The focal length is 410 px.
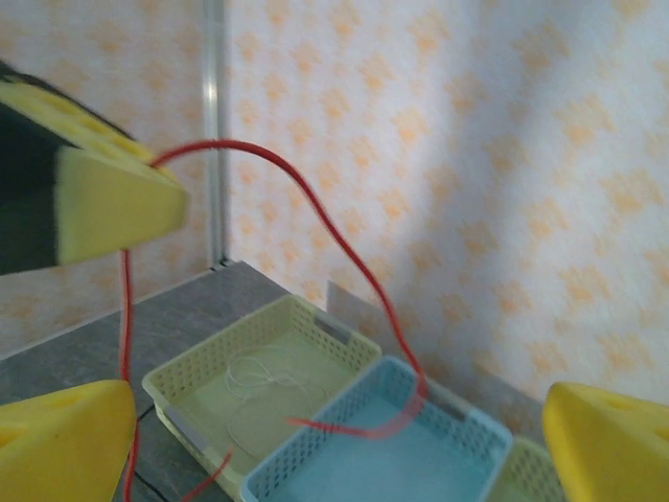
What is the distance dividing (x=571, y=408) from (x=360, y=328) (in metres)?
0.710

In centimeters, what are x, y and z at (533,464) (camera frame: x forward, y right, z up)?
(52.4, 25.2, -28.1)

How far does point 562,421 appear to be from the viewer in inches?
3.39

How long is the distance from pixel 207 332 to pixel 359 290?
289 millimetres

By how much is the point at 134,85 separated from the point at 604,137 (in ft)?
2.341

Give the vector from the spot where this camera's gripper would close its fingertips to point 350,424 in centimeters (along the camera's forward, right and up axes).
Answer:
(51.4, 1.7, -22.8)

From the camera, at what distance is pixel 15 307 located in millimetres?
701

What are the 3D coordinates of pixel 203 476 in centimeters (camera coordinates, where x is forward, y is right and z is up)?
(52.2, -17.5, -29.5)

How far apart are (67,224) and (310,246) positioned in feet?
2.253

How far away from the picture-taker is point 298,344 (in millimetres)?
743

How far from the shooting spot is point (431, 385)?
59.2 centimetres

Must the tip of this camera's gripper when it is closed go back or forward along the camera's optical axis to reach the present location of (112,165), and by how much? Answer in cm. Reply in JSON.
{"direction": "forward", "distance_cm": 2.4}

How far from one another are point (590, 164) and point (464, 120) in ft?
0.519

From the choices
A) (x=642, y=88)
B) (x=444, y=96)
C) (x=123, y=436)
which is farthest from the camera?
(x=444, y=96)

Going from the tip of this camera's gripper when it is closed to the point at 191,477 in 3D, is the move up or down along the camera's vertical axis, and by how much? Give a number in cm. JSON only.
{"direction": "down", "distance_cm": 26.0}

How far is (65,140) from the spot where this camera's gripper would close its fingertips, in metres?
0.102

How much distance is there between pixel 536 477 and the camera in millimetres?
526

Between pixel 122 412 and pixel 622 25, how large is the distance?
521 mm

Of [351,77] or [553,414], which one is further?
[351,77]

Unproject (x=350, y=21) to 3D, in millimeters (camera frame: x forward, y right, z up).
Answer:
(593, 17, 330)

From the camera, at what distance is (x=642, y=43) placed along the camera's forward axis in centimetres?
39.6

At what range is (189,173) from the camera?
2.815 feet

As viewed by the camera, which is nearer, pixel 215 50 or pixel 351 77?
pixel 351 77

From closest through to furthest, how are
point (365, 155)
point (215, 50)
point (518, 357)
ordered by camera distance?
1. point (518, 357)
2. point (365, 155)
3. point (215, 50)

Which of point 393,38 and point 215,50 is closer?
point 393,38

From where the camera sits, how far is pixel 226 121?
2.758ft

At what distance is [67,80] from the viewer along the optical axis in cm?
62.5
